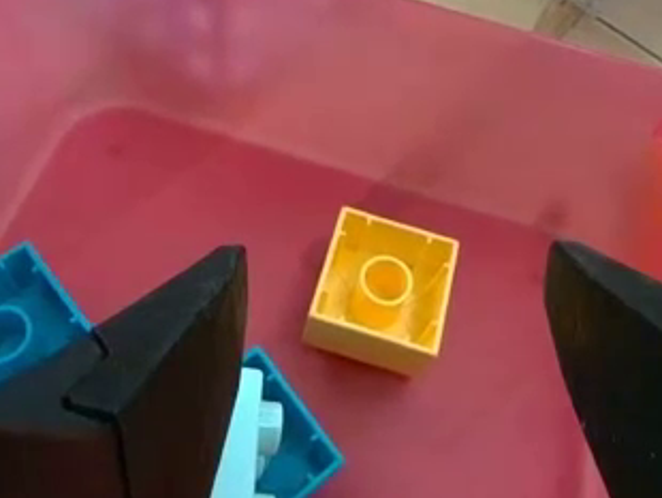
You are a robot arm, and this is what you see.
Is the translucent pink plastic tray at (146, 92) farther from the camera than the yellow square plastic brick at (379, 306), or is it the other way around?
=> the translucent pink plastic tray
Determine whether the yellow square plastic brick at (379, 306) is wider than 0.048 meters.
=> nope
